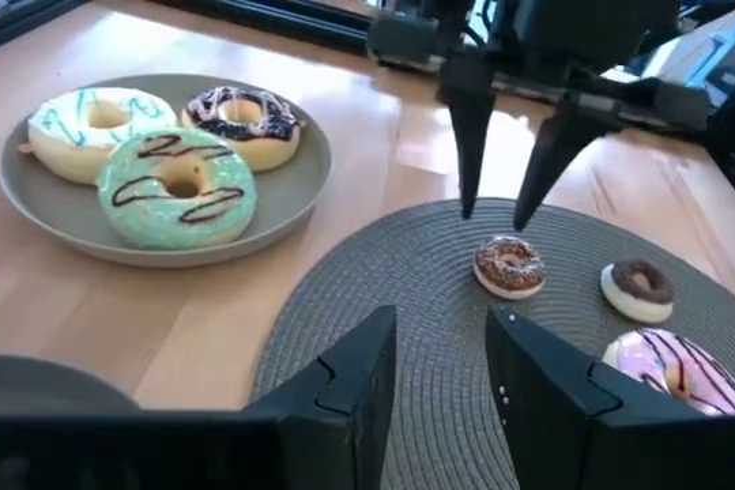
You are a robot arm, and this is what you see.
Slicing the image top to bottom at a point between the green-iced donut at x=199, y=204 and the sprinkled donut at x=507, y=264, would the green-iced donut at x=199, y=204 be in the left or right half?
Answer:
left
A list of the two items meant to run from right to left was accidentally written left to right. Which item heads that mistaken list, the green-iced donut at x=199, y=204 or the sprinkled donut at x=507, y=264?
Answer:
the green-iced donut
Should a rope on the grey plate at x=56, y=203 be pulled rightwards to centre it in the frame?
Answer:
yes
